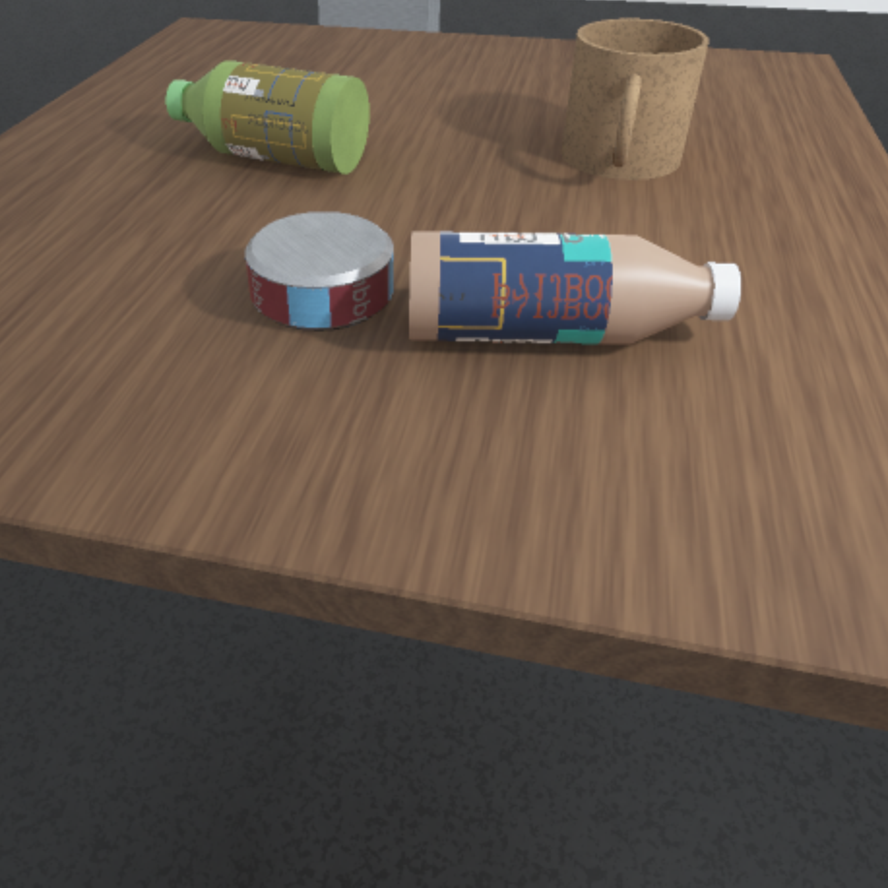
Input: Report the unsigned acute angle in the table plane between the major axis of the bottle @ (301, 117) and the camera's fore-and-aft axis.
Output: ~72°
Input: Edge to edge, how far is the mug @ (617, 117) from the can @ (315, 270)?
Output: ~19.0cm
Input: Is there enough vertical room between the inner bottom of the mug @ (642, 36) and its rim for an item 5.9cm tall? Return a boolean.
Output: true
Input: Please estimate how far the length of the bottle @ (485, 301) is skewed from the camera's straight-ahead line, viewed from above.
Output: ~87°
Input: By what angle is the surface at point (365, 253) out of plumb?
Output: ~89°
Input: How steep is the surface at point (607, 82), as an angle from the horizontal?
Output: ~90°
